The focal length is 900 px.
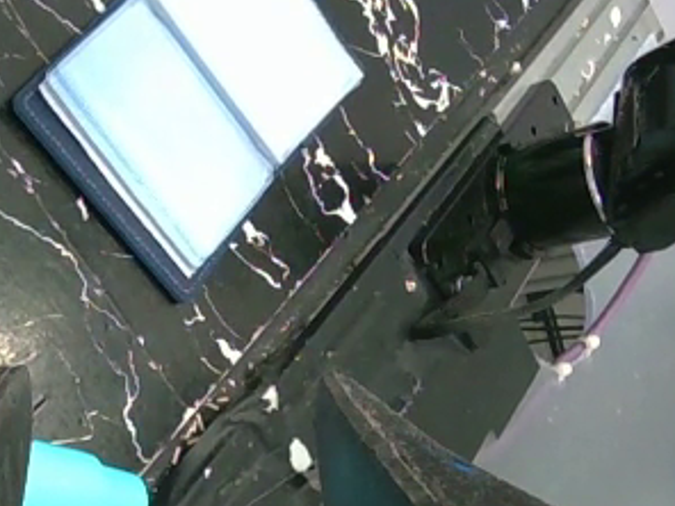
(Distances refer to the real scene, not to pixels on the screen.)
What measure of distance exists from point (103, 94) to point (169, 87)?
0.105 ft

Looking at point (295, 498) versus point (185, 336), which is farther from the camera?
point (295, 498)

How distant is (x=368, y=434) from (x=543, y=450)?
1.446ft

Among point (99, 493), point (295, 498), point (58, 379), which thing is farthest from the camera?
point (295, 498)

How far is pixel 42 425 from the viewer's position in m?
0.297

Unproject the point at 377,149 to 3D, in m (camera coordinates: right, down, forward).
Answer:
(0.019, -0.052, 0.467)

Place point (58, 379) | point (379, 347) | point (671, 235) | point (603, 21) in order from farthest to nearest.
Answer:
1. point (603, 21)
2. point (671, 235)
3. point (379, 347)
4. point (58, 379)

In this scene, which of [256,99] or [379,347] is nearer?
[256,99]

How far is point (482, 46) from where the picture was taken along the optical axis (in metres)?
0.562

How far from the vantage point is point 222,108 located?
37.1 centimetres

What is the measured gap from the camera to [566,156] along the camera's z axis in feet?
1.636

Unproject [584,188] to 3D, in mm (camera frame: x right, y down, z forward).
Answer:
(125, -33, 490)

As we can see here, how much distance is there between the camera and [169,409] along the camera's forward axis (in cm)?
33.9

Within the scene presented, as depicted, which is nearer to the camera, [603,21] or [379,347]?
[379,347]

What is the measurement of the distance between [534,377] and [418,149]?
15.1 centimetres

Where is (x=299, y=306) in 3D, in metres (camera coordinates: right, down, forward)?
(-0.018, 0.024, 0.406)

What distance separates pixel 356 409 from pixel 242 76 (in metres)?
0.279

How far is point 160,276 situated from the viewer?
1.121ft

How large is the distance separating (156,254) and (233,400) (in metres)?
0.071

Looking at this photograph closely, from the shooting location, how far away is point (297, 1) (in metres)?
0.399

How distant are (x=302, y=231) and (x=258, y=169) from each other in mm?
44

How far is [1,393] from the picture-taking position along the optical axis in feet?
0.393

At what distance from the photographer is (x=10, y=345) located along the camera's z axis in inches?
11.56
